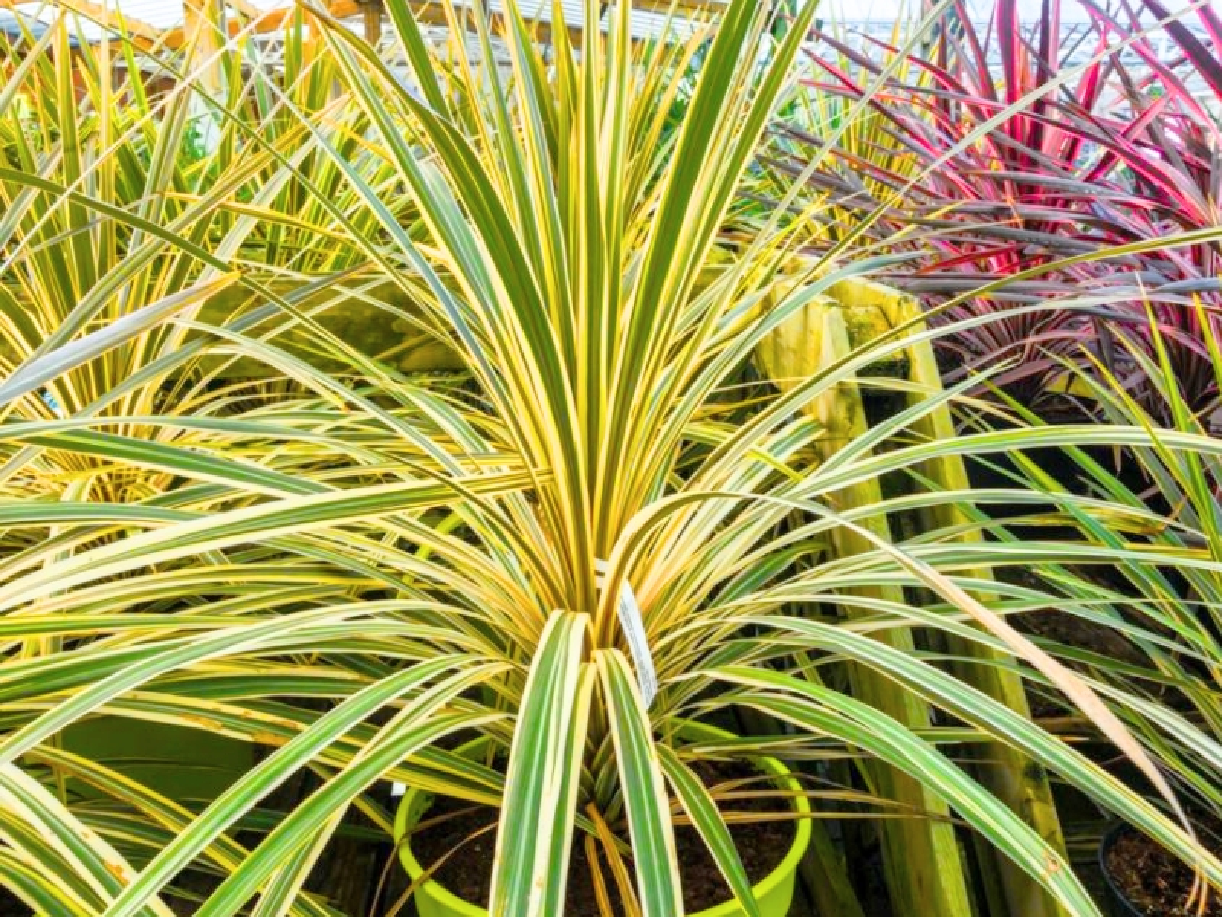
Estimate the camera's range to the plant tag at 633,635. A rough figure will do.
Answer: Depth: 91 centimetres.
